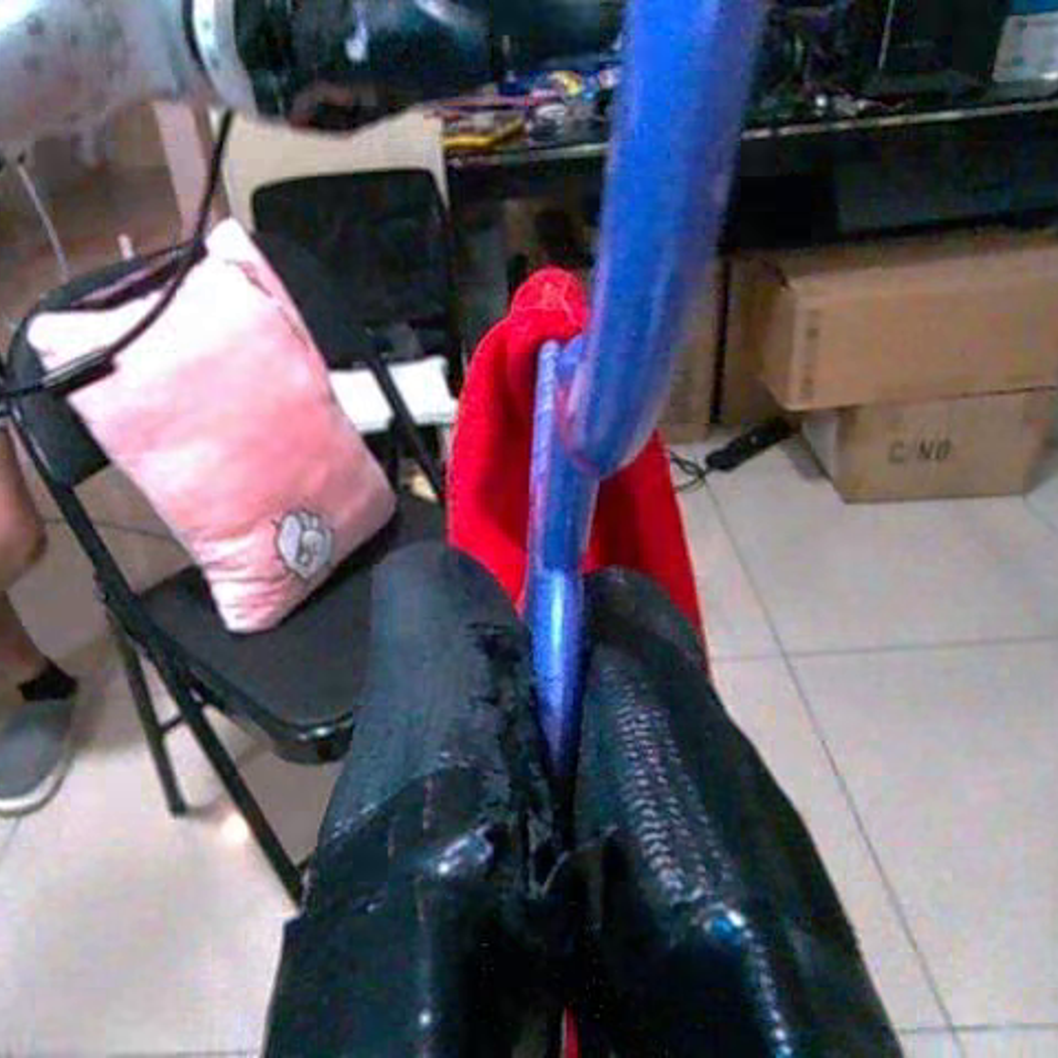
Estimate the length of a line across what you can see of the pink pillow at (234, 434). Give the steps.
Physical span ≈ 22.7 cm
Endpoints: (147, 496), (325, 371)
Span in the image = √((325 − 147)² + (496 − 371)²) = 218 px
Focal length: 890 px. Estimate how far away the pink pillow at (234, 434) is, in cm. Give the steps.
Depth = focal length × physical span / span in the image = 890 × 22.7 / 218 = 92.7 cm
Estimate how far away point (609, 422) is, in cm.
6.1
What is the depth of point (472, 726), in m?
0.064
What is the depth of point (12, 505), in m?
1.123
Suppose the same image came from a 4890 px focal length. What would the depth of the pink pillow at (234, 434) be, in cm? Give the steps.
Depth = focal length × physical span / span in the image = 4890 × 22.7 / 218 = 509.2 cm
